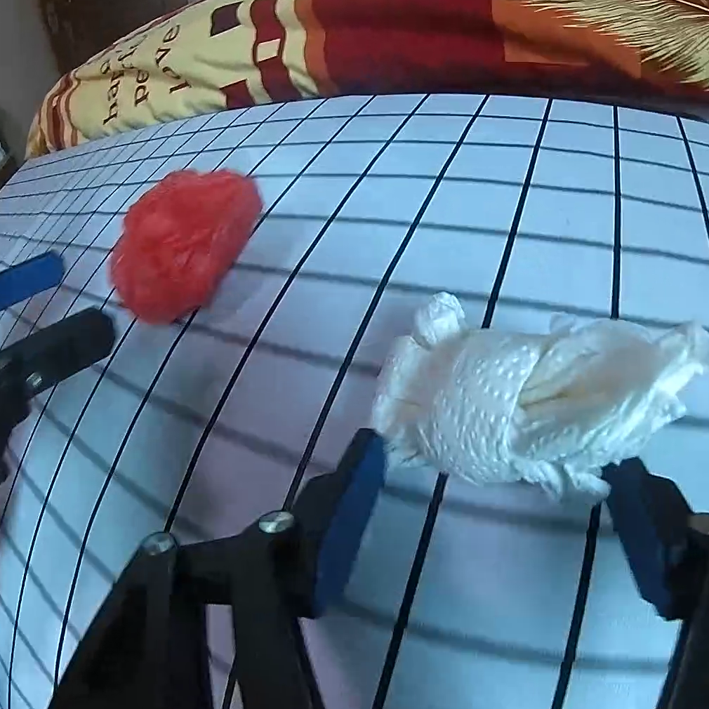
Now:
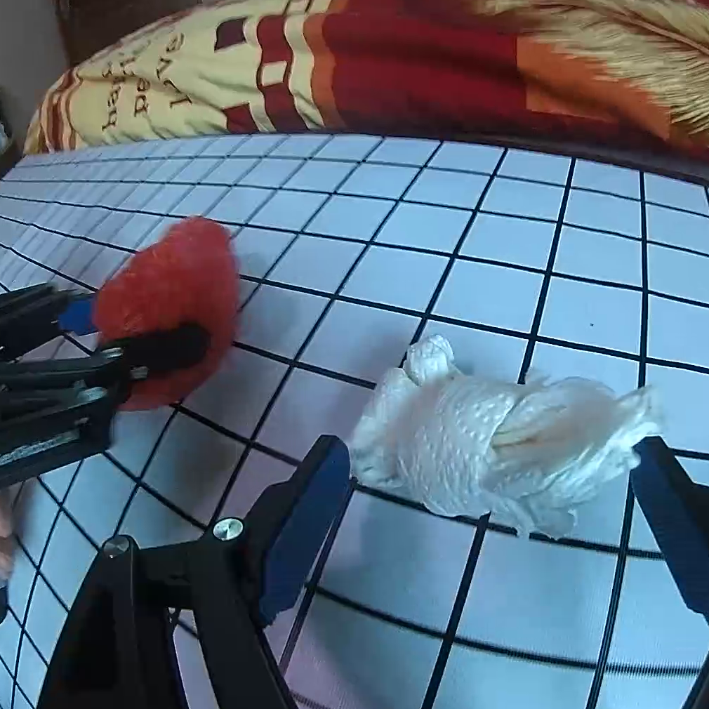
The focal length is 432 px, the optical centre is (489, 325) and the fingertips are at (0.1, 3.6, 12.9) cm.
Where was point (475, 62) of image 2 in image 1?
[455, 22]
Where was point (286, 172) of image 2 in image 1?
[284, 132]
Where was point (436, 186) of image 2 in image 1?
[422, 128]
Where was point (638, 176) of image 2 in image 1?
[612, 111]
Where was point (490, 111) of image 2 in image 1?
[471, 64]
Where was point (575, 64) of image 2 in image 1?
[546, 15]
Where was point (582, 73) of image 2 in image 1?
[554, 22]
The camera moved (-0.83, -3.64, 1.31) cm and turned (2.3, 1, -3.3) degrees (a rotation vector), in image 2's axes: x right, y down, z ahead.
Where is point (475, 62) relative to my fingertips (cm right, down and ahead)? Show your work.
In image 1: (455, 22)
Lens distortion: too large to triangulate
Depth by eye: about 27.1 cm
Right of the camera: about -1.0 cm
Down from the camera: about -19.1 cm
From the fingertips = (right, down, depth) - fingertips = (-1.0, -19.1, 27.1) - (0.1, 3.6, 12.9) = (-1.1, -22.7, 14.2) cm
Between the fingers? no
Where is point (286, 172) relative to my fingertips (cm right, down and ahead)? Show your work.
In image 1: (284, 132)
Lens distortion: too large to triangulate
Depth by eye: about 26.5 cm
Right of the camera: about -14.2 cm
Down from the camera: about -10.8 cm
From the fingertips = (right, down, depth) - fingertips = (-14.2, -10.8, 26.5) - (0.1, 3.6, 12.9) = (-14.3, -14.4, 13.6) cm
Between the fingers? no
